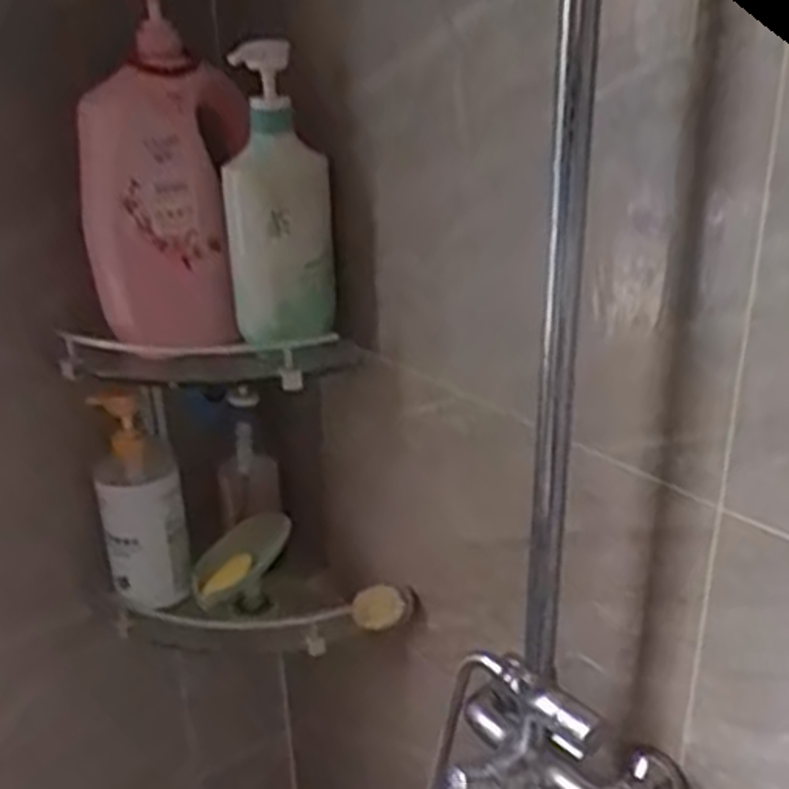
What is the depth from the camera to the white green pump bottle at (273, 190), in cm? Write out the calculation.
Opposite edges: (264, 38), (289, 340)
Physical size across the line of sight ≈ 25.2 cm
Size in the image = √((289 − 264)² + (340 − 38)²) = 303 px
Focal length ≈ 1010 px
Depth = focal length × physical size ÷ size in the image = 1010 × 25.2 ÷ 303 = 84.0 cm
